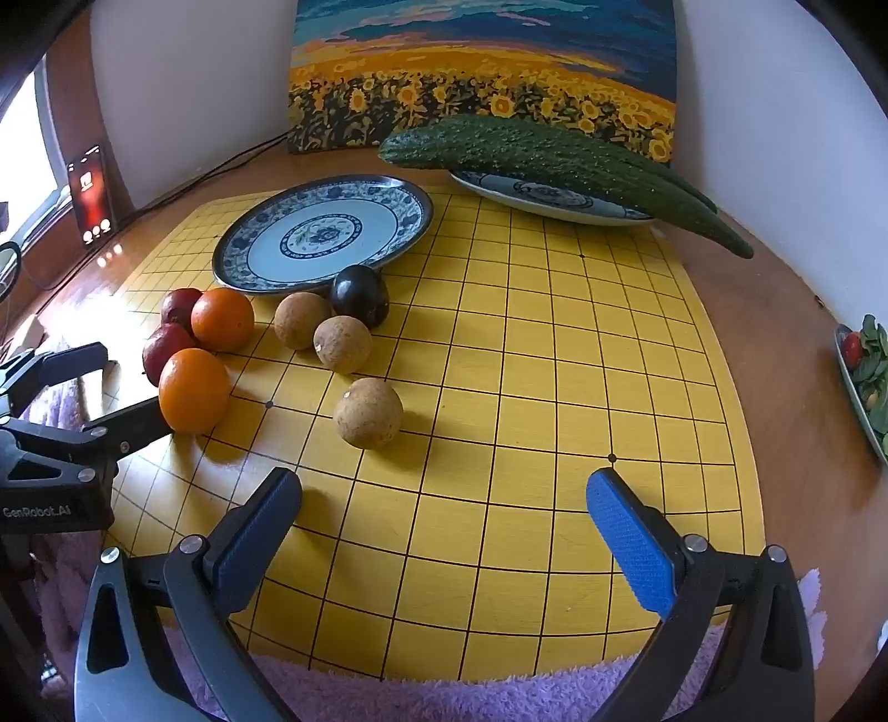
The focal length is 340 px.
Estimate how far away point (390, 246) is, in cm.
18.8
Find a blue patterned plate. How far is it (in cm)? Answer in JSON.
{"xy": [297, 239], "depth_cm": 20.0}
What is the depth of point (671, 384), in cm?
13.9
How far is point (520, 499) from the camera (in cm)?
11.0
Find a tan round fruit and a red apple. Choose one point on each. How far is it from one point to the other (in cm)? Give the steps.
Tan round fruit: pixel (368, 415), depth ≈ 10.6 cm
Red apple: pixel (171, 337), depth ≈ 12.0 cm
Gap in the image plane ≈ 10.7 cm
Depth gap = 12.0 − 10.6 = 1.4 cm
Total distance = √(gap in the image plane² + depth gap²) = √(10.7² + 1.4²) = 10.8 cm
